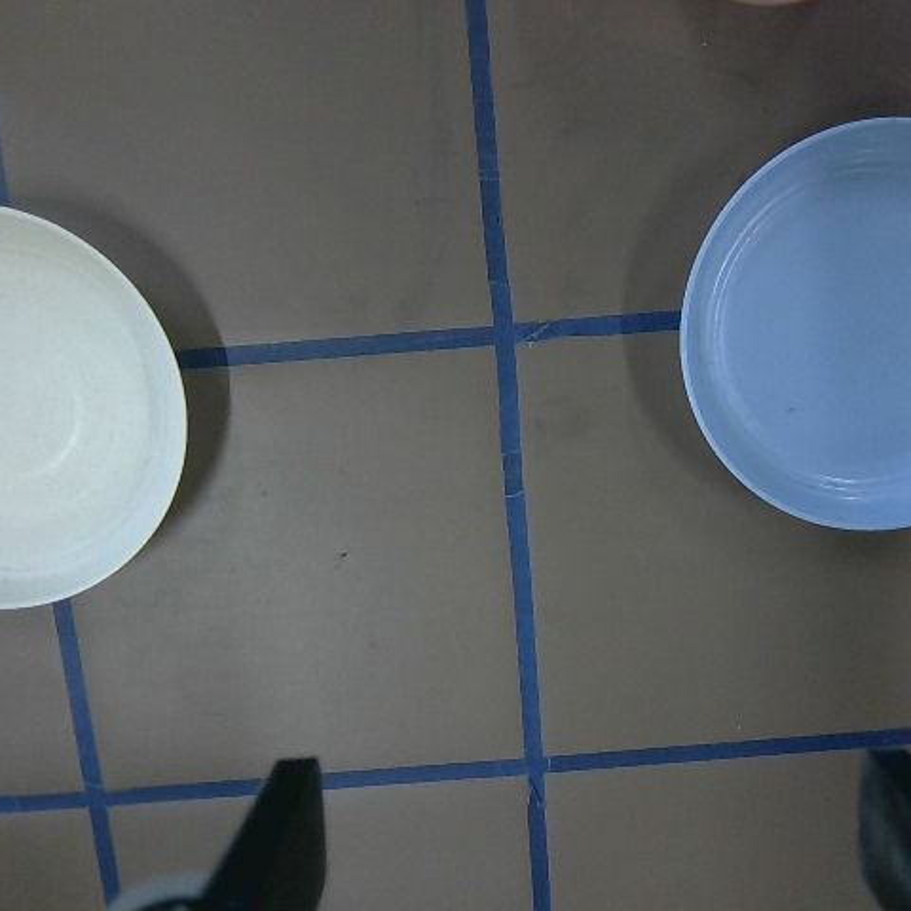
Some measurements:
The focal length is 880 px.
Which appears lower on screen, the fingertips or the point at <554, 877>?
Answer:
The point at <554, 877>
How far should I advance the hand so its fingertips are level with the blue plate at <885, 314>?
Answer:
Roughly 30.2 cm
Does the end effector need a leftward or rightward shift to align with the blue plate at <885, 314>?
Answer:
Right
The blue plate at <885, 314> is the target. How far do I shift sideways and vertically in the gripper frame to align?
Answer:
Right by 17.5 cm, up by 10.4 cm
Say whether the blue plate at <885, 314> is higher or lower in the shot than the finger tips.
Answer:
Higher
